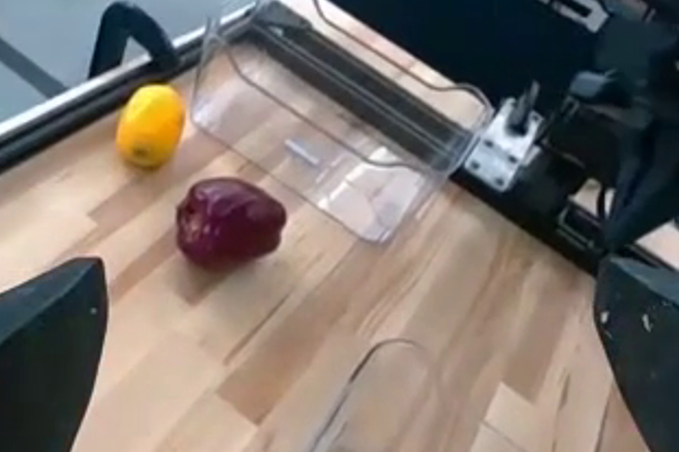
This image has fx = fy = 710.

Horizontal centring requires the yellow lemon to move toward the right.
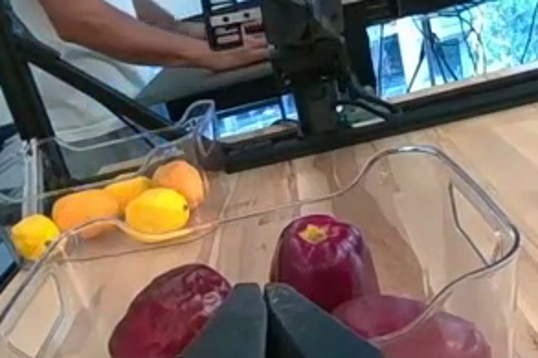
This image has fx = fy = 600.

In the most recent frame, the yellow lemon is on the left.
